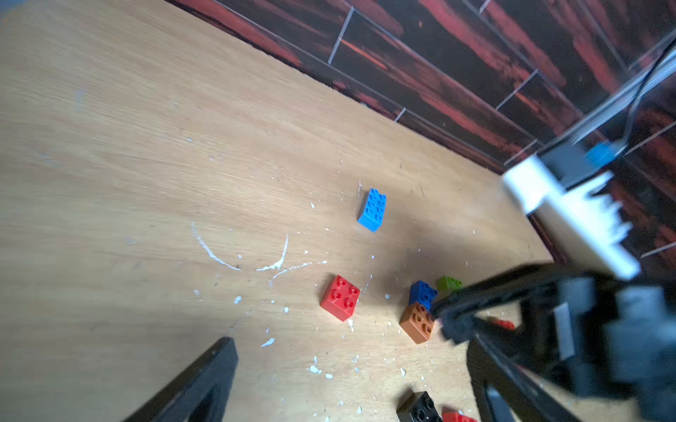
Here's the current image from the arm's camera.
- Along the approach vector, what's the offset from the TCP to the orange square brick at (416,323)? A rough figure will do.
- I'd say 13 centimetres.
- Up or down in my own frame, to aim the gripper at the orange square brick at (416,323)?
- It's down in the gripper's frame.
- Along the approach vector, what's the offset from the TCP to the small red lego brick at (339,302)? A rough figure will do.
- I'd say 12 centimetres.
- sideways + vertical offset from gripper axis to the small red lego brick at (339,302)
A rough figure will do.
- Go 1 centimetre left and 10 centimetres down.
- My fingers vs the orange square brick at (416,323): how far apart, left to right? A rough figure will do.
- That's 8 centimetres right.
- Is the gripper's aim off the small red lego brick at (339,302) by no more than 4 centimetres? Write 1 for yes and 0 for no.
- 0
